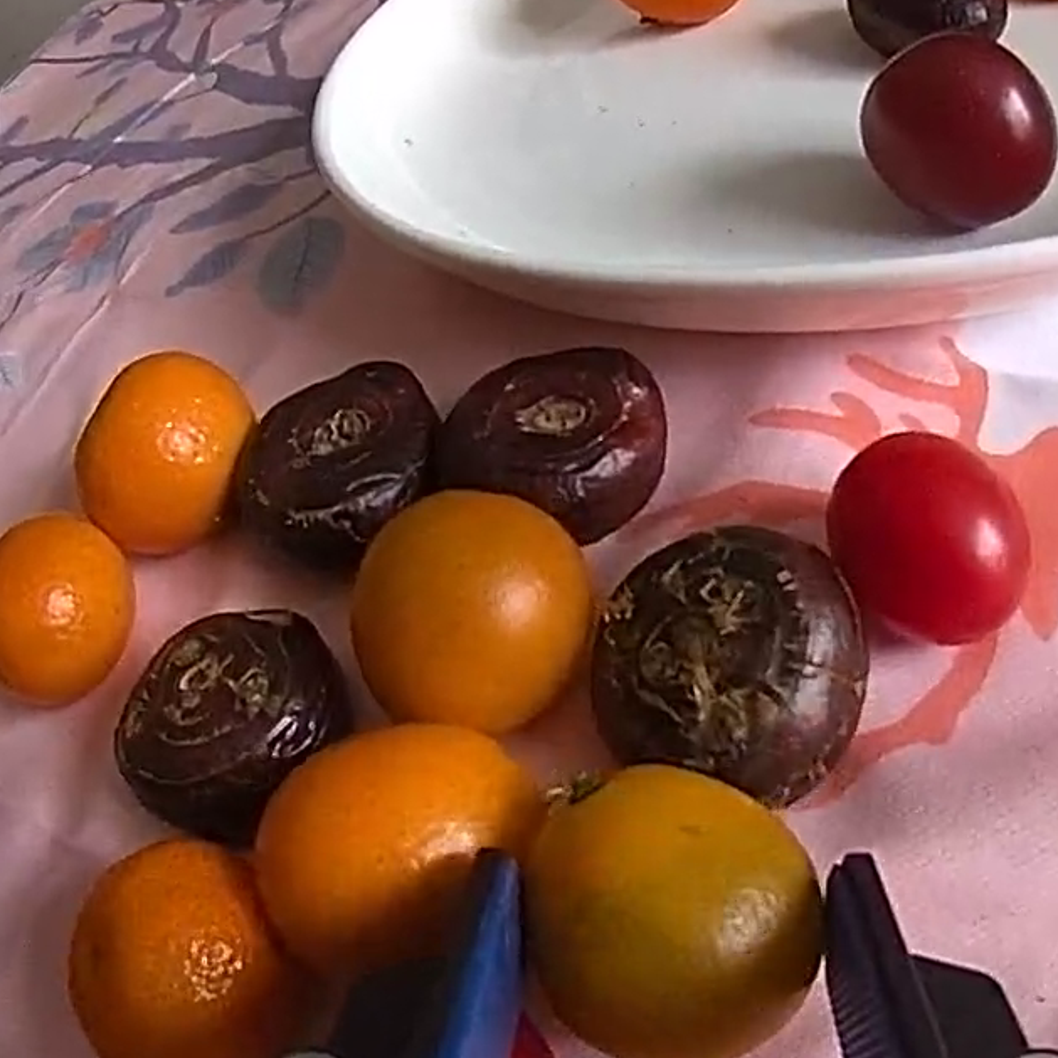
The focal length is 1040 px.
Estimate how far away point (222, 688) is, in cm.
15.0
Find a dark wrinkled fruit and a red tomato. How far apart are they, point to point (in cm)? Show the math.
Dark wrinkled fruit: pixel (729, 646), depth: about 13.6 cm
Red tomato: pixel (925, 525), depth: about 14.0 cm
Difference in the image plane: about 3.2 cm
Depth difference = 14.0 - 13.6 = 0.4 cm
Total distance = sqrt(difference in the image plane^2 + depth difference^2) = sqrt(3.2^2 + 0.4^2) = 3.2 cm
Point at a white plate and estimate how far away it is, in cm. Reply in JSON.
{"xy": [560, 153], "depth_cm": 23.8}
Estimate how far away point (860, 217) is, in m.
0.203
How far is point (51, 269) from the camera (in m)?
0.286
